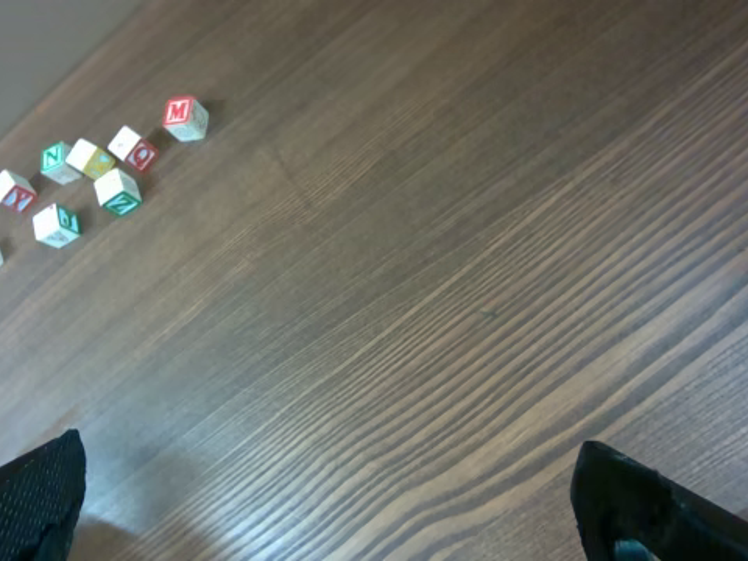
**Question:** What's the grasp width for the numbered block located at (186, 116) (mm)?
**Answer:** 41 mm

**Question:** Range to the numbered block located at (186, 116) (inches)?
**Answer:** 19.0 in

